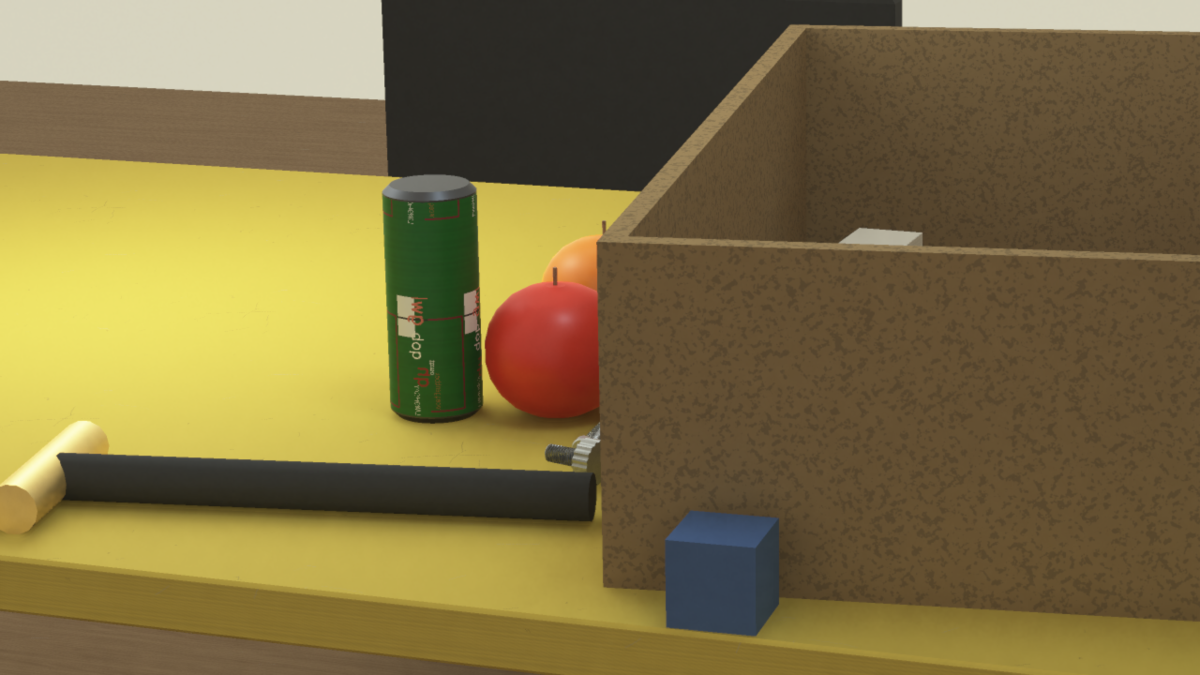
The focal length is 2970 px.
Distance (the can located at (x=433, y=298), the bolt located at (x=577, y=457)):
0.15 meters
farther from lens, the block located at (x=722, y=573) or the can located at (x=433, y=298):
the can
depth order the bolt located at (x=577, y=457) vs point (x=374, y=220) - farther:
point (x=374, y=220)
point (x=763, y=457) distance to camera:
1.38 meters
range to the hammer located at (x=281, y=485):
1.52 meters
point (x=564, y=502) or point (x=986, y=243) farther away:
point (x=986, y=243)
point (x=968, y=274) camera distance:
1.34 meters
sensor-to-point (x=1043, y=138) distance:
1.91 meters
